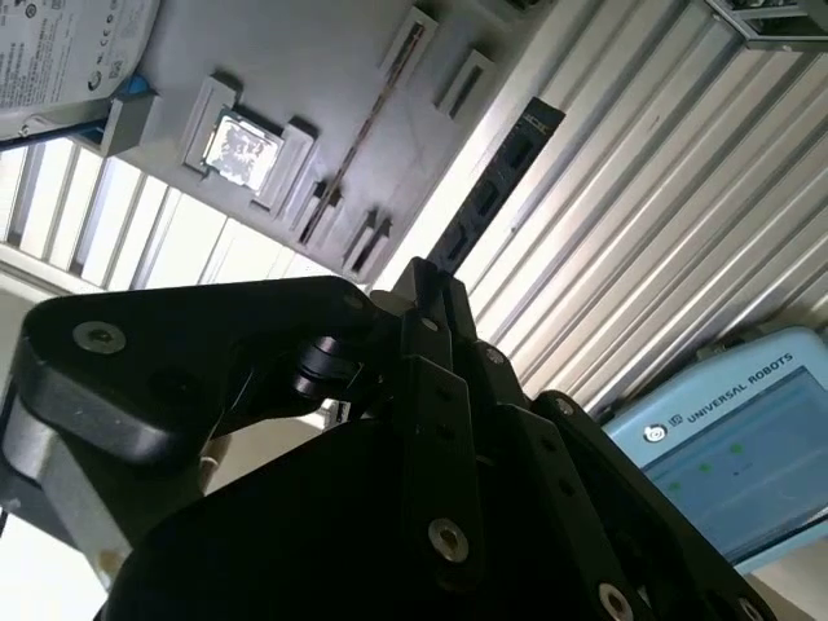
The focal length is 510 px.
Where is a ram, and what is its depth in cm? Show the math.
Pixel: (500, 180)
Endpoints: (440, 267), (549, 106)
Apparent size = sqrt((549 - 440)**2 + (267 - 106)**2) = 194 px
True size ~ 5.4 cm
Distance = focal length * true size / apparent size = 510 * 5.4 / 194 = 14.2 cm
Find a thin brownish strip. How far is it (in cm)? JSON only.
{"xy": [368, 124], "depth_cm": 29.3}
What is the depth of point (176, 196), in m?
0.320
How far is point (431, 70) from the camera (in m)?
0.279
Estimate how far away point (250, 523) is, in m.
0.062
